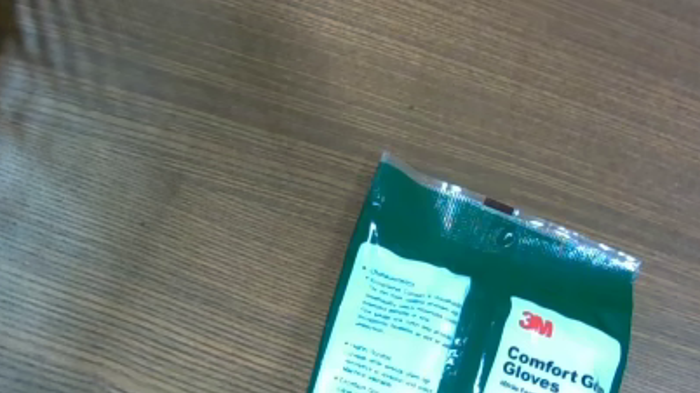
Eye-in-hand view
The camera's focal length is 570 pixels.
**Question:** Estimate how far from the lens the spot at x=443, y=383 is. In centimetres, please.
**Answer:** 23.5 centimetres

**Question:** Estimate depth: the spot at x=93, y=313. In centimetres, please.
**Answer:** 22.6 centimetres

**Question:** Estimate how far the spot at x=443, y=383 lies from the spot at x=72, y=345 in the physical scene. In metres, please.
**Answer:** 0.155 metres

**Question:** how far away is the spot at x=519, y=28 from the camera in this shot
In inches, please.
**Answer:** 12.5 inches

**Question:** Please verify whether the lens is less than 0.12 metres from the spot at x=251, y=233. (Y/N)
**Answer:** N

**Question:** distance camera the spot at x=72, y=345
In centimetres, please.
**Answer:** 22.0 centimetres

